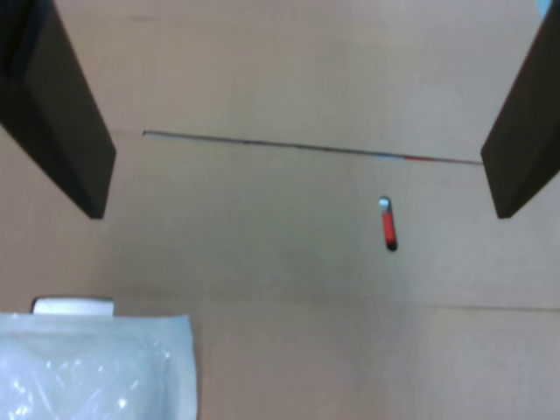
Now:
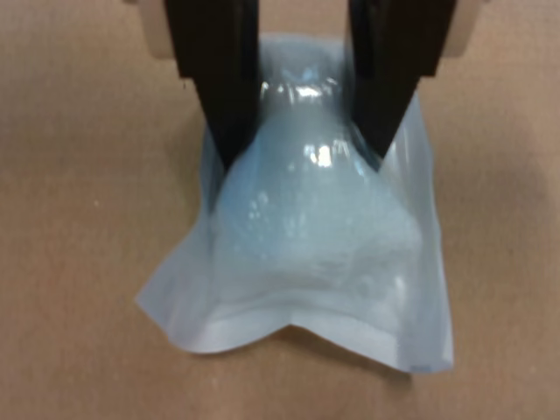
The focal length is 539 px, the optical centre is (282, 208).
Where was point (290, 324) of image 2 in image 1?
out of view
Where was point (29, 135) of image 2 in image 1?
out of view
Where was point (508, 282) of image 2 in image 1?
out of view
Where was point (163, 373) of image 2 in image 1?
out of view
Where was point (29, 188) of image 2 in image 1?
out of view
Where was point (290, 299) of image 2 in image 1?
out of view
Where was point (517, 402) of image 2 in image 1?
out of view
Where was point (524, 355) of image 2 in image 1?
out of view
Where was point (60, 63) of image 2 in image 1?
out of view
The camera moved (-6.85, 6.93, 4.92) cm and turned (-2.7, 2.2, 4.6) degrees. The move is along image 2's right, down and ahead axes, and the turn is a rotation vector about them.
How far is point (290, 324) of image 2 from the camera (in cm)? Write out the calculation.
Match in image 1: out of view, so can't triangulate
Depth by eye: about 10.7 cm
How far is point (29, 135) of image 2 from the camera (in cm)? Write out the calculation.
Match in image 1: out of view, so can't triangulate
Depth by eye: about 12.3 cm
